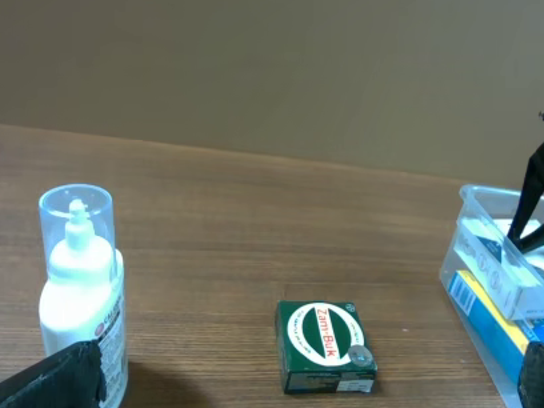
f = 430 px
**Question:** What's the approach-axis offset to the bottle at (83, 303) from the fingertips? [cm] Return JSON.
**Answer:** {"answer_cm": 8.6}

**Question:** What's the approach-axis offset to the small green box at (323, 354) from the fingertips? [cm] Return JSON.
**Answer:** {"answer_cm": 14.9}

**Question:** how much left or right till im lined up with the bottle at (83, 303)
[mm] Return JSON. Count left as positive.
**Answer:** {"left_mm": 105}

